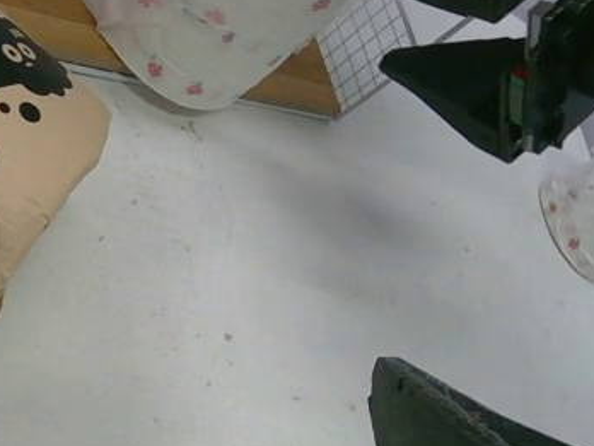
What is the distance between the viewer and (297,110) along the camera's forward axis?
20.43 inches

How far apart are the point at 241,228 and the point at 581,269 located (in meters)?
0.428

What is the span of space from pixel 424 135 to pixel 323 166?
154mm

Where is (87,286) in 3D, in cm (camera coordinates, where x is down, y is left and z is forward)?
(2.9, 9.9, 33.8)

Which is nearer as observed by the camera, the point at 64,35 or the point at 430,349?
the point at 64,35

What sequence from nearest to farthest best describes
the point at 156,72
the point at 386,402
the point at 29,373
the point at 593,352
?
1. the point at 386,402
2. the point at 29,373
3. the point at 156,72
4. the point at 593,352

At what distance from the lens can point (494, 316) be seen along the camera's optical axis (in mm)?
596

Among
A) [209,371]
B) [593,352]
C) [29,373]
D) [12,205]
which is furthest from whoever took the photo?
[593,352]

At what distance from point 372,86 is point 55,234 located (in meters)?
0.340

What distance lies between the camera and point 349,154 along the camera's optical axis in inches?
21.57

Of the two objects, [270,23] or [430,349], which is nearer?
[270,23]

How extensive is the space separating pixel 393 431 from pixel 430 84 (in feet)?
0.926

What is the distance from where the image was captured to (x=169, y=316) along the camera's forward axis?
36.6cm

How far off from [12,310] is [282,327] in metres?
0.165

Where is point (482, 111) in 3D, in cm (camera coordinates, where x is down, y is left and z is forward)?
(-5.2, -8.7, 37.9)

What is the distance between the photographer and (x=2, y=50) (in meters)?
0.238

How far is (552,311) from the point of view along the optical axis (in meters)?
0.669

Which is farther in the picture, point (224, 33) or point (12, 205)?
point (224, 33)

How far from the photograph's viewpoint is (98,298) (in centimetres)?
34.0

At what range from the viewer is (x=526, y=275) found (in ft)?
2.173

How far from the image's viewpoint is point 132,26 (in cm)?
38.8

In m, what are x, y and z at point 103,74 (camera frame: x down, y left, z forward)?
(-0.083, 0.108, 0.406)

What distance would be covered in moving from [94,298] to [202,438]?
0.279 feet
